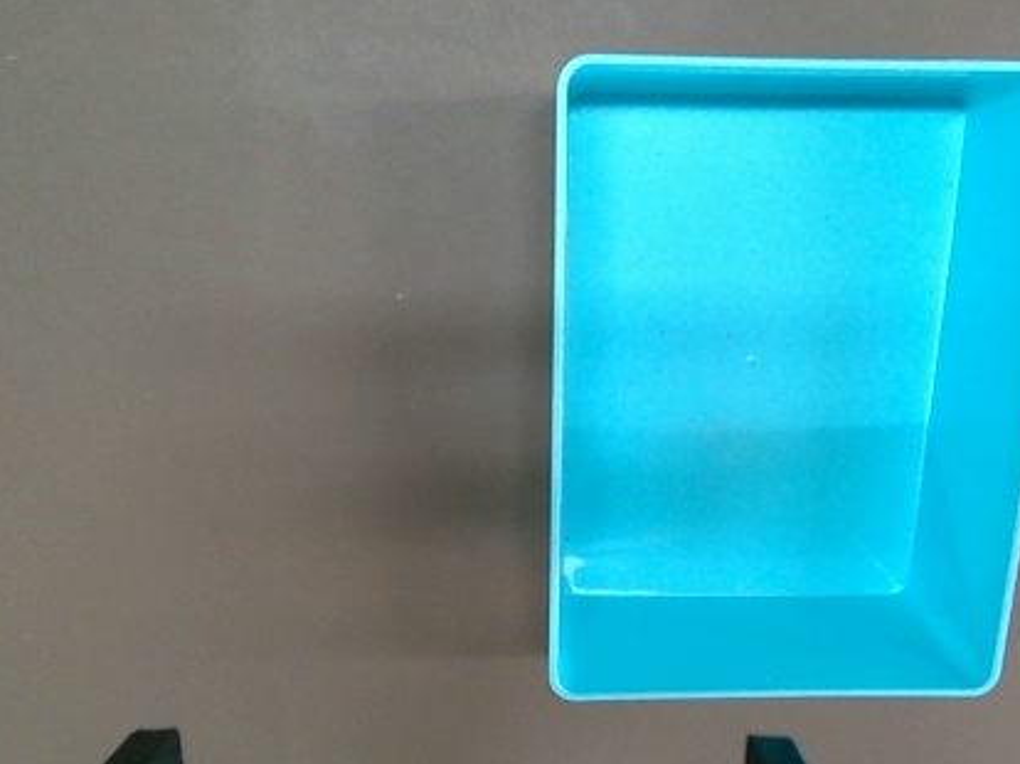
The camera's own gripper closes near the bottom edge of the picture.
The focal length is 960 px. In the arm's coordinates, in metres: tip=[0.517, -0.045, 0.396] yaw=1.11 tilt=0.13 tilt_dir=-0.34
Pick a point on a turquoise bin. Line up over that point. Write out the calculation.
Turquoise bin: pixel (811, 250)
Going straight down, the gripper lands at: (498, 349)
Offset right in the image ≈ 0.179 m
Offset up in the image ≈ 0.054 m
Image right, in the arm's axes = (cos(yaw), sin(yaw)) = (cos(1.11), sin(1.11)) = (0.445, 0.896)
Image up, in the arm's axes = (-sin(yaw), cos(yaw)) = (-0.896, 0.445)
Move = offset right * image right + offset up * image up = 0.179 * (0.445, 0.896) + 0.054 * (-0.896, 0.445) = (0.031, 0.184) m
New position = tip + move = (0.517, -0.045) + (0.031, 0.184) = (0.548, 0.139) m
Distance to move = sqrt(0.031^2 + 0.184^2) = 0.187 m
Lined up before moving (within 0.02 m)? 0.187 >= 0.02, so no
